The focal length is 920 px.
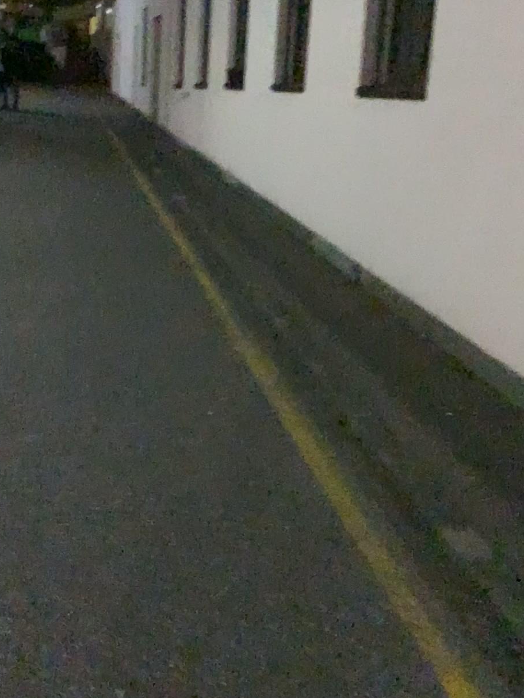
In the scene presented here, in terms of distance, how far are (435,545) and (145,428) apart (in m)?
1.19

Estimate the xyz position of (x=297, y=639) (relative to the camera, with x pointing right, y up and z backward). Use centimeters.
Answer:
(8, -72, -234)

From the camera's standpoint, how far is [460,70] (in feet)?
14.6

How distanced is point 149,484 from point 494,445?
1.33 m

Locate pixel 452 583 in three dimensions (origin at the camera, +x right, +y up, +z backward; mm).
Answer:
(531, -654, -2652)

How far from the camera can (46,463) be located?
3.10 m

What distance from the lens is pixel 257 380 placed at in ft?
13.4

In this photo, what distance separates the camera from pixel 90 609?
92.6 inches

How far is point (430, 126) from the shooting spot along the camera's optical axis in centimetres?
485

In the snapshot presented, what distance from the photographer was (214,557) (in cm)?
266

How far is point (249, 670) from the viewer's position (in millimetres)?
2207

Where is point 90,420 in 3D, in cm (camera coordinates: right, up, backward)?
(-65, -27, -349)

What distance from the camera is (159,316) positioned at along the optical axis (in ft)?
15.9

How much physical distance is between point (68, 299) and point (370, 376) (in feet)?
5.71

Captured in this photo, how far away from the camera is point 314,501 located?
10.1 ft
